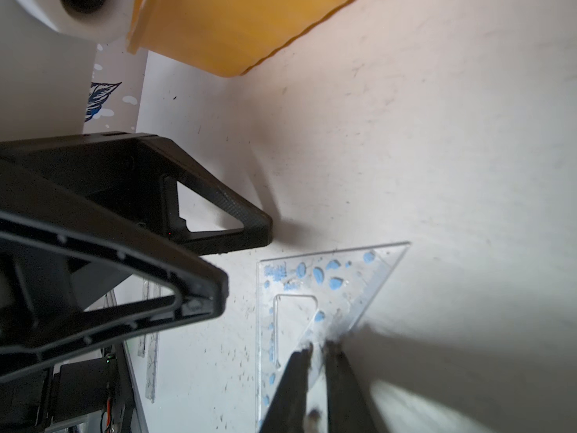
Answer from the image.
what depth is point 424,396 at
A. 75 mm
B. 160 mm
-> A
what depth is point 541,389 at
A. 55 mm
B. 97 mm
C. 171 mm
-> A
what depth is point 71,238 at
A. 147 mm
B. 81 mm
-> B
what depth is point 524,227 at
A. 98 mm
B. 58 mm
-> B
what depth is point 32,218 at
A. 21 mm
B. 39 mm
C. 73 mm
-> C
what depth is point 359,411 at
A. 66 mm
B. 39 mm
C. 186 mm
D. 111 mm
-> A
